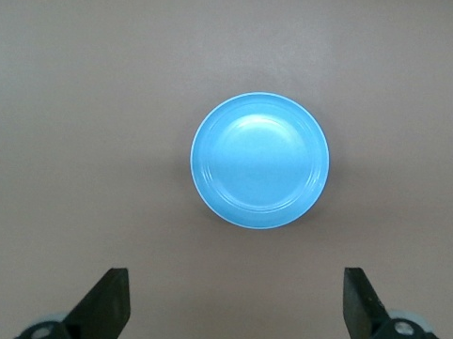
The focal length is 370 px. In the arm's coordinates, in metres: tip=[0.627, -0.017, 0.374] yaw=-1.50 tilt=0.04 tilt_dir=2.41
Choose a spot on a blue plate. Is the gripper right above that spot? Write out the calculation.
Blue plate: at (260, 150)
Where the gripper would land: (261, 150)
Error right in the picture ~ -0.002 m
Error up in the picture ~ 0.000 m
Picture right, in the arm's axes = (cos(yaw), sin(yaw)) = (cos(-1.50), sin(-1.50)) = (0.071, -0.997)
Picture up, in the arm's axes = (-sin(yaw), cos(yaw)) = (0.997, 0.071)
Move = error right * picture right + error up * picture up = -0.002 * (0.071, -0.997) + 0.000 * (0.997, 0.071) = (0.000, 0.002) m
Target = tip + move = (0.627, -0.017) + (0.000, 0.002) = (0.627, -0.015) m
Length of the move = sqrt(0.000**2 + 0.002**2) = 0.002 m
Lined up (within 0.02 m)? 0.002 < 0.02, so yes
